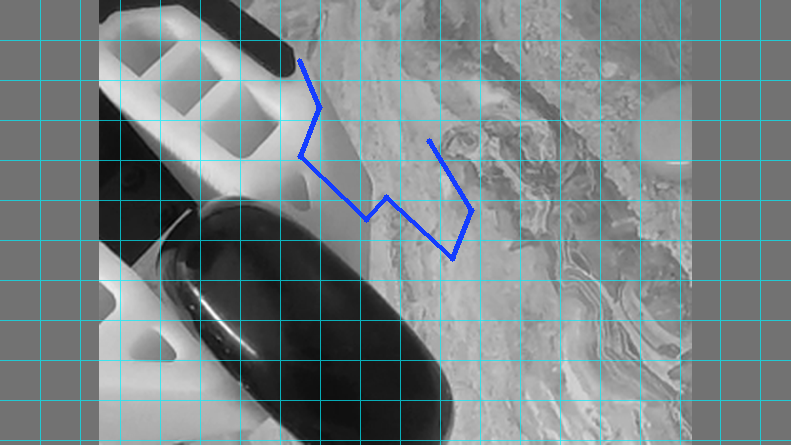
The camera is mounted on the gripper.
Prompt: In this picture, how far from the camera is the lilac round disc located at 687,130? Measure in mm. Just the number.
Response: 360

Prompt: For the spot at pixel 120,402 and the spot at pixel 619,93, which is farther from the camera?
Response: spot at pixel 619,93

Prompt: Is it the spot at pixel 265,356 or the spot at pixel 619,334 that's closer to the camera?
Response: spot at pixel 265,356

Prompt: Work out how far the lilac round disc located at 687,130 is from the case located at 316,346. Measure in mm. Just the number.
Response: 311

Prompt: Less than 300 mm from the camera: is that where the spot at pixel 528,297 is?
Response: Nope.

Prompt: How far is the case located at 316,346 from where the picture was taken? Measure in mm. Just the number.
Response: 95

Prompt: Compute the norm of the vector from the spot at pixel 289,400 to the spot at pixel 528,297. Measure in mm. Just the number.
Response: 313

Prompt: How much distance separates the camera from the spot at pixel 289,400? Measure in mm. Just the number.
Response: 95

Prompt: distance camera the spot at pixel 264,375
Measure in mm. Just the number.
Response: 95

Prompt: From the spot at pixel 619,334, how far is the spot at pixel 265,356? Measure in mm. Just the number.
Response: 295

